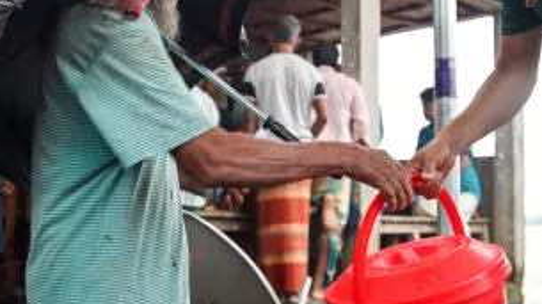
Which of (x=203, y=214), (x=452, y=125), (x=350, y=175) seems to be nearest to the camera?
(x=350, y=175)

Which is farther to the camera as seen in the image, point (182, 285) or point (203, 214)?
point (203, 214)

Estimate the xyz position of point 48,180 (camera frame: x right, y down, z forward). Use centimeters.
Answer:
(-50, 7, 186)

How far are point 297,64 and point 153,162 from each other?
4855 millimetres

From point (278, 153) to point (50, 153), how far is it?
1.72ft

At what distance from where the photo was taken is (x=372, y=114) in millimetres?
7674

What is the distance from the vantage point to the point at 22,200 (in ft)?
20.5

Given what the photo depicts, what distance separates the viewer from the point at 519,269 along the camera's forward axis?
930 cm

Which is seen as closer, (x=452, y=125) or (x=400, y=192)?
(x=400, y=192)

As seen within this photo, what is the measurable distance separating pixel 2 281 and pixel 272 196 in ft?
7.01

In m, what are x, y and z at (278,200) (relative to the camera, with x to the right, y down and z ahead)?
(0.06, 0.37, 6.15)

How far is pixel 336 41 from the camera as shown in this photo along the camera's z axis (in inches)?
510

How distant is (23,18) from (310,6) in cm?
899

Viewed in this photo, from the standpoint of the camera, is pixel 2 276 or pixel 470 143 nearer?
pixel 470 143

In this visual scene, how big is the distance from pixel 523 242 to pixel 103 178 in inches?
333

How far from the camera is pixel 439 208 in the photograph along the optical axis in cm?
678

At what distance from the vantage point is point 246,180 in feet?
5.61

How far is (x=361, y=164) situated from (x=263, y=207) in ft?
14.5

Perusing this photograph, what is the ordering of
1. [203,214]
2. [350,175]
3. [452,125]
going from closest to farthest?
[350,175] → [452,125] → [203,214]

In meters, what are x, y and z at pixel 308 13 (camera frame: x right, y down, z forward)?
(0.52, -1.91, 11.15)

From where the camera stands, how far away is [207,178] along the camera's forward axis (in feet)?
5.55

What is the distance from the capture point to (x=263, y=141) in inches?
68.4

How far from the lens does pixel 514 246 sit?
9.33 metres
